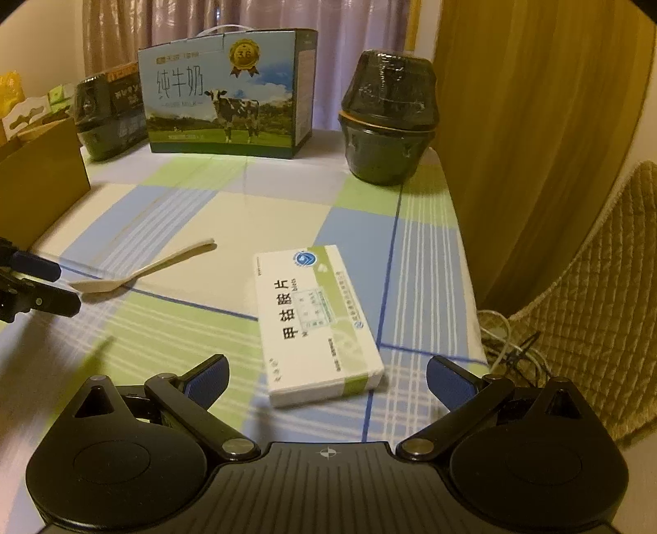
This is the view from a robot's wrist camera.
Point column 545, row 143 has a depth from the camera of 0.45 m.
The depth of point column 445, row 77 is 0.42 m.
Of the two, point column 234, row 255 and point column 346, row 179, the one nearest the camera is point column 234, row 255.
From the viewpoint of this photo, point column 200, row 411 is 0.07 m away.
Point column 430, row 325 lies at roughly 0.23 m from the camera.
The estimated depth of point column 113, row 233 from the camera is 0.29 m.
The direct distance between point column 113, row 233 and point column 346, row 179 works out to 0.30 m.
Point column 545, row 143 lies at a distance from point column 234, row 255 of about 0.61 m.
